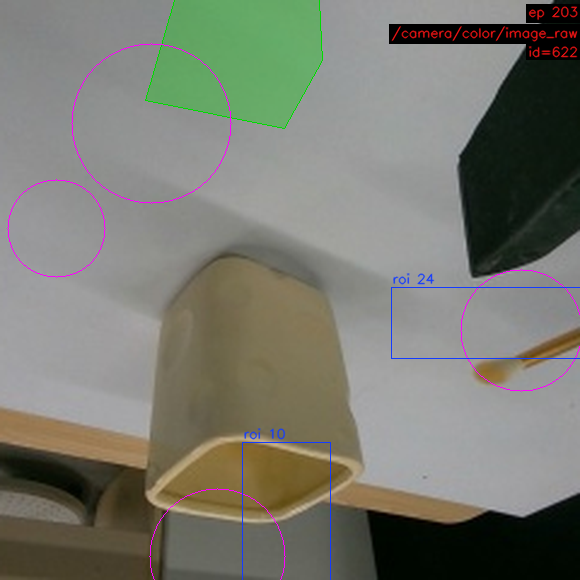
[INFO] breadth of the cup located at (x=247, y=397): 9.5 centimeters
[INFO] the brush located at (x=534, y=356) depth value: 22.8 centimeters
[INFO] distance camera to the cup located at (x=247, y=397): 21.5 centimeters
